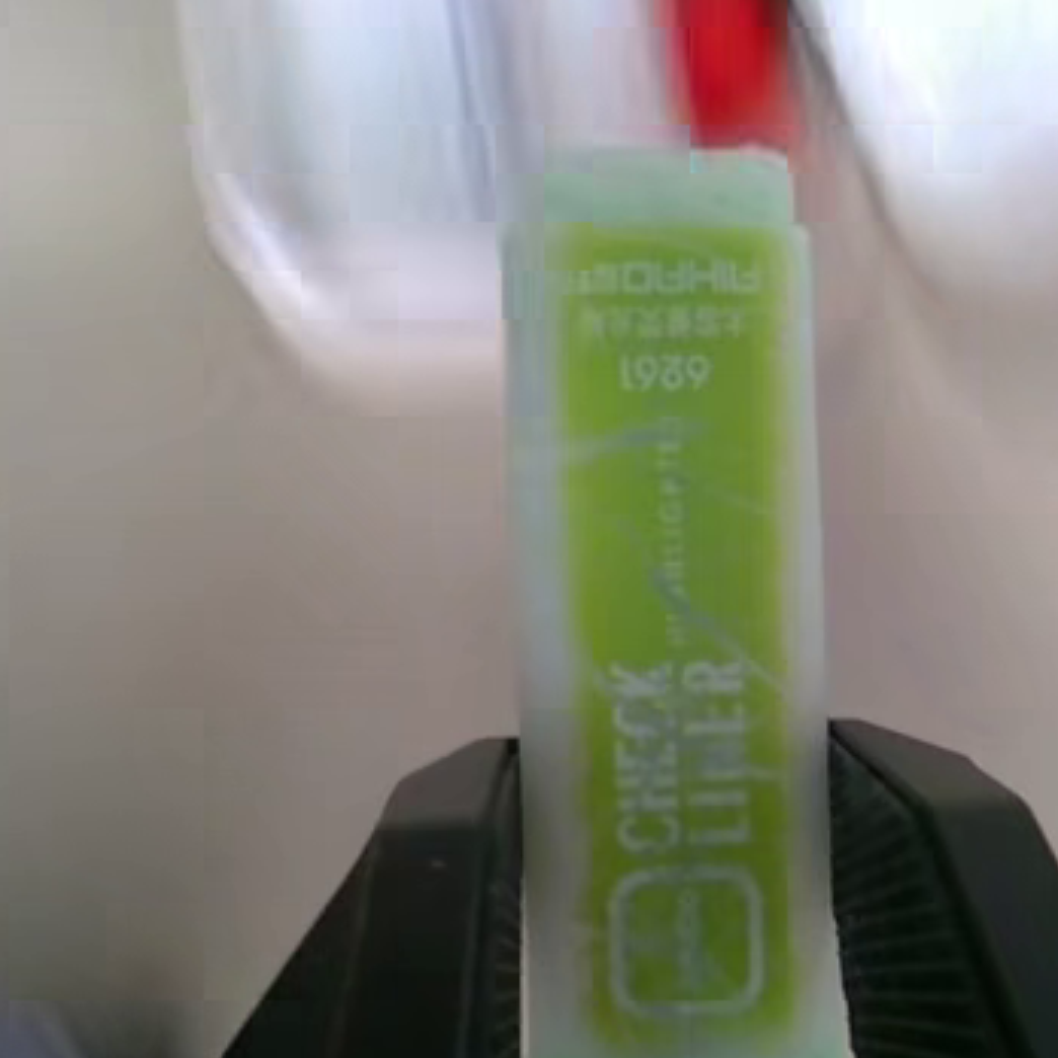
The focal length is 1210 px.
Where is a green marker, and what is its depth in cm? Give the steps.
Pixel: (670, 846)
Endpoints: (528, 773), (826, 764)
Span in pixels = √((826 - 528)² + (773 - 764)²) = 298 px
Real span ≈ 2.3 cm
Distance from the camera = focal length · real span / span in pixels = 1210 · 2.3 / 298 = 9.3 cm
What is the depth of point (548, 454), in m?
0.09
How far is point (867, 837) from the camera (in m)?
0.08
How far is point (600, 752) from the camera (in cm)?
8.9
